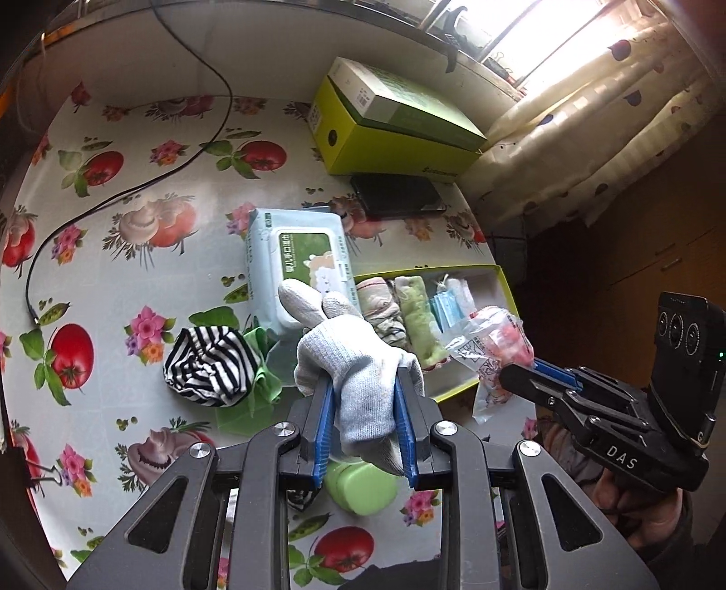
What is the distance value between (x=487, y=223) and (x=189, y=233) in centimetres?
58.6

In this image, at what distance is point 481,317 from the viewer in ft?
0.570

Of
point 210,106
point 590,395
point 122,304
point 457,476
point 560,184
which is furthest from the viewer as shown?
point 560,184

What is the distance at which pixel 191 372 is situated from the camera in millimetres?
209

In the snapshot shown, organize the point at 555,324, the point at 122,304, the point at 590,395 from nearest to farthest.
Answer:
the point at 590,395
the point at 122,304
the point at 555,324

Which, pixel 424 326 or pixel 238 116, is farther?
pixel 238 116

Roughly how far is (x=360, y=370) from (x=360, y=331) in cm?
1.8

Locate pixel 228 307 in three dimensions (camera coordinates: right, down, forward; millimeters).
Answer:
(-133, 3, 259)

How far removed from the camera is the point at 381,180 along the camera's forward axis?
403 mm

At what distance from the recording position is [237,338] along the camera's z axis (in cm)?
21.9

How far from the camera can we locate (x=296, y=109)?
397mm

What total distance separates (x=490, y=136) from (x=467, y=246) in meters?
0.265

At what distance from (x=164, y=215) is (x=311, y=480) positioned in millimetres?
322

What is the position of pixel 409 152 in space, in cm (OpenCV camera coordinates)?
(7.4, -23.2, 37.5)

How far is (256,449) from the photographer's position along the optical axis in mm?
69

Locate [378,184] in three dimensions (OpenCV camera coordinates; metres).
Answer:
(0.026, -0.184, 0.397)

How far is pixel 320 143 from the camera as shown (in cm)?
37.5

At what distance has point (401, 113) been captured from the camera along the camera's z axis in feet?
0.960

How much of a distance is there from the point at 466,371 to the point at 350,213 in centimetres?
26.8

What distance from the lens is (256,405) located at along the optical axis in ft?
0.703

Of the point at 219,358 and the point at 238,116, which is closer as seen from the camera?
the point at 219,358

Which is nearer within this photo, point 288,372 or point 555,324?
point 288,372

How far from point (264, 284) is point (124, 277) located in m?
0.169
